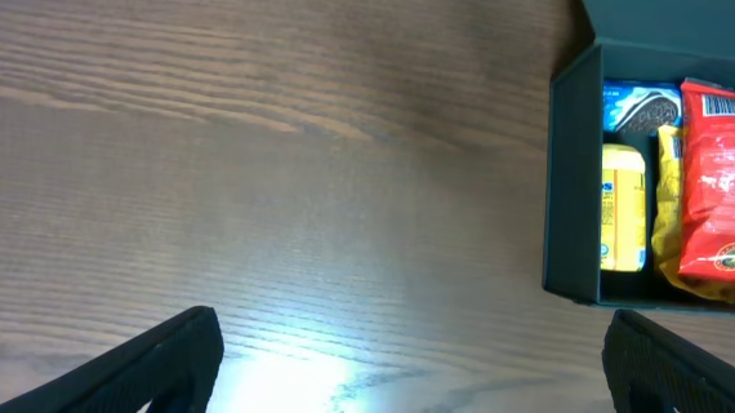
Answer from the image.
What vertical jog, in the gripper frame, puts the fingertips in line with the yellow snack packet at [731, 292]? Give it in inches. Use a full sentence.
The up/down offset of the yellow snack packet at [731, 292] from the tool axis, in gripper coordinates, is 5.6 inches down.
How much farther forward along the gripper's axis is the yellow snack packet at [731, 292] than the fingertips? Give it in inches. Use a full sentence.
The gripper's remaining advance to be level with the yellow snack packet at [731, 292] is 7.0 inches.
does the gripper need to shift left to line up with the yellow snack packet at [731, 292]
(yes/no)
no
